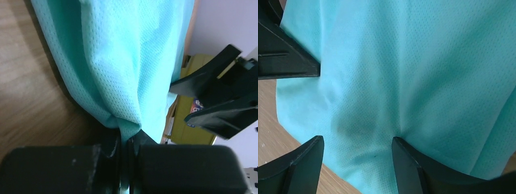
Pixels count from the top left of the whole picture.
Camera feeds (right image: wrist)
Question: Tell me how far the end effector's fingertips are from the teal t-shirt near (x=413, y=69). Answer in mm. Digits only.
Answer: 67

